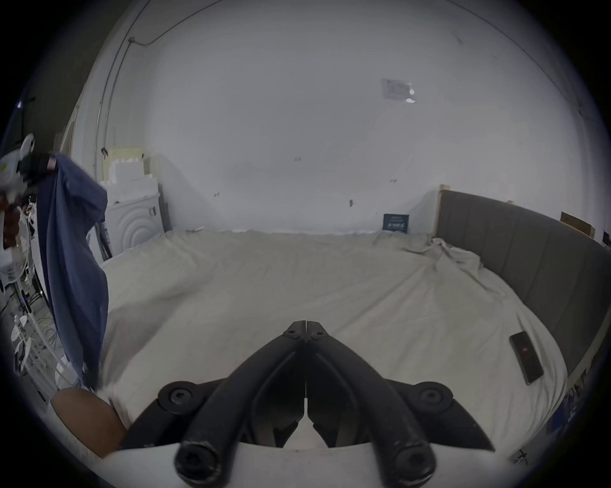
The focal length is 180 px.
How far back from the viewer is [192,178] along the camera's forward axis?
1.217 metres

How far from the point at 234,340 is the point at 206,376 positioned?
0.107 meters

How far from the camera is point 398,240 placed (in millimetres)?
875

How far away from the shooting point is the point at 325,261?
0.686 meters

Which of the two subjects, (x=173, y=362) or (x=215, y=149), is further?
(x=215, y=149)

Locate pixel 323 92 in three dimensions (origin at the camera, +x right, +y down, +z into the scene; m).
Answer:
(0.115, -0.956, 0.876)

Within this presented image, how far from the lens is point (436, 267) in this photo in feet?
1.804

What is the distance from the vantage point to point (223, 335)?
1.178 feet

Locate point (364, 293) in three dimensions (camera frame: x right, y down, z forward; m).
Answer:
(0.169, 0.141, 0.490)

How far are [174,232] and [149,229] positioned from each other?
0.962 feet

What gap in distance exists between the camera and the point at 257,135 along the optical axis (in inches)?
41.07

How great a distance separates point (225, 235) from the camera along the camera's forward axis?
3.372ft

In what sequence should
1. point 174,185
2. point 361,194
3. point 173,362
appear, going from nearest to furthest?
point 173,362 → point 361,194 → point 174,185

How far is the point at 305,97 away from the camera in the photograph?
0.905 meters

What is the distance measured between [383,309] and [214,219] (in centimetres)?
132.4

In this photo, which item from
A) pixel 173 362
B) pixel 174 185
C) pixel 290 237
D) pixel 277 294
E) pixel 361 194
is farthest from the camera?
pixel 174 185

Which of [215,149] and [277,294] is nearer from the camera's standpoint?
[277,294]

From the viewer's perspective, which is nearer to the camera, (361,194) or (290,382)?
(290,382)

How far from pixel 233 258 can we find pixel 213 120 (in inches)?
43.40

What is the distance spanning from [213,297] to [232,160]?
1.015 meters

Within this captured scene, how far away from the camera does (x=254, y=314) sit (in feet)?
1.414

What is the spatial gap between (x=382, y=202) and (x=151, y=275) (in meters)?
1.298

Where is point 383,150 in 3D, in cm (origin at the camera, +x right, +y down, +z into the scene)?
(48.2, -57.9, 95.2)
